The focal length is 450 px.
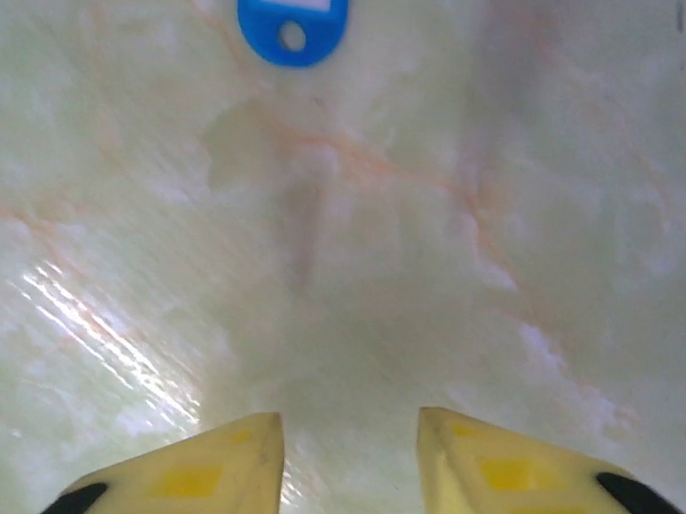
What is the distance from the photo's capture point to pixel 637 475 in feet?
0.371

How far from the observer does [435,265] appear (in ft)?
0.333

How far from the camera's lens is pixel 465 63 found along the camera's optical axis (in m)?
0.096

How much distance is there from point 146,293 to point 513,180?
0.085 meters

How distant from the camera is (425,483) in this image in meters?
0.089

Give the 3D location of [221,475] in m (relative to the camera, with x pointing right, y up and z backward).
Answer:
(-0.019, -0.033, -0.068)

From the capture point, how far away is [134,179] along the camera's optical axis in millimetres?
94

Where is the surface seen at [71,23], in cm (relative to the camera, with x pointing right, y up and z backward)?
(-5.5, 4.7, -8.9)

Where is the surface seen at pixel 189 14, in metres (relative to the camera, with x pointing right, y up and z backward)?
(-0.031, 0.050, -0.090)

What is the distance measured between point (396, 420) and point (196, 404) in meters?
0.047

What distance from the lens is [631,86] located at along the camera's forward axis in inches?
3.93

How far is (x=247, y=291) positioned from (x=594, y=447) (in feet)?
0.309

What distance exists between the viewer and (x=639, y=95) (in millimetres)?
100

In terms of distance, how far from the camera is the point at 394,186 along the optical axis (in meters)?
0.098

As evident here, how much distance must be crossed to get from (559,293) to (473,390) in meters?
0.031

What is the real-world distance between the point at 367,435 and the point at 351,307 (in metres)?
0.032

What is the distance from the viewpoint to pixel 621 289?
106mm
